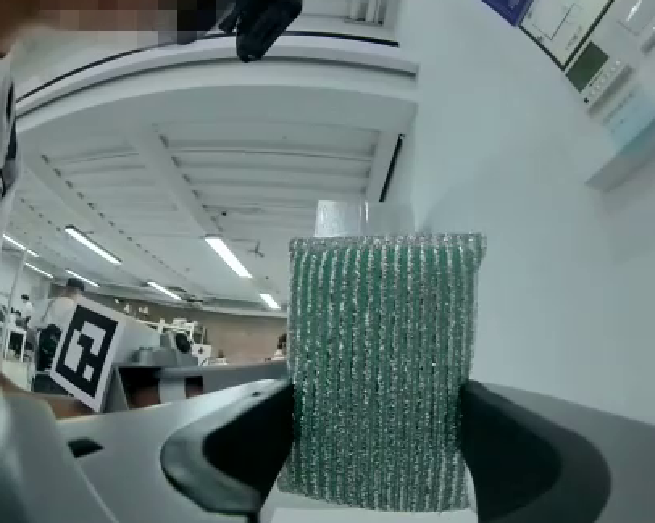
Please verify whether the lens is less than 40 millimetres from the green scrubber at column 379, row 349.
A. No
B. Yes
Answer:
A
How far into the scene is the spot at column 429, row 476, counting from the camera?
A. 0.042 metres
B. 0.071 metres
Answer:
B
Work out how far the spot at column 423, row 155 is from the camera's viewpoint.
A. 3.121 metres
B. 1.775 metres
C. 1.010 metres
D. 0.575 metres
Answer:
C
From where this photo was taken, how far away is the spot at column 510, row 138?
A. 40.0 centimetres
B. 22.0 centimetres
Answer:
A
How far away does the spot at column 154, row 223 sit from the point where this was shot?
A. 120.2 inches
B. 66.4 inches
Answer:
A
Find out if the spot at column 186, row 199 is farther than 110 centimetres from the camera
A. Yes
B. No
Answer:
A
